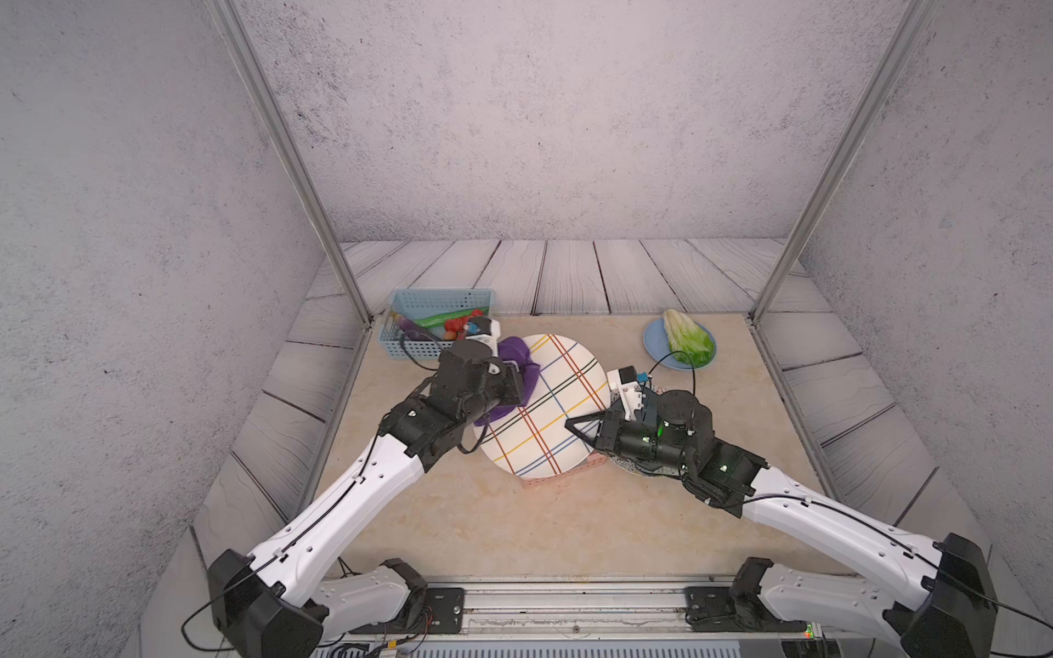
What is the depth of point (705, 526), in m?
0.848
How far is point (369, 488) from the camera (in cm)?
45.3
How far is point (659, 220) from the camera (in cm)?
104.0
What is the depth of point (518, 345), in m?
0.741
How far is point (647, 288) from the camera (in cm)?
120.0
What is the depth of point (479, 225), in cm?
105.3
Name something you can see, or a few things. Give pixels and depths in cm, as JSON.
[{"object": "purple eggplant", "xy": [412, 330], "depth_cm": 117.3}]
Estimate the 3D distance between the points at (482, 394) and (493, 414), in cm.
6.9
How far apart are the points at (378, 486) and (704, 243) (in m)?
0.975
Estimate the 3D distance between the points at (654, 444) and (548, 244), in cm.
65.8
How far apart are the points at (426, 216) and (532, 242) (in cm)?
27.4
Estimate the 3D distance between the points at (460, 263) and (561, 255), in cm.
27.8
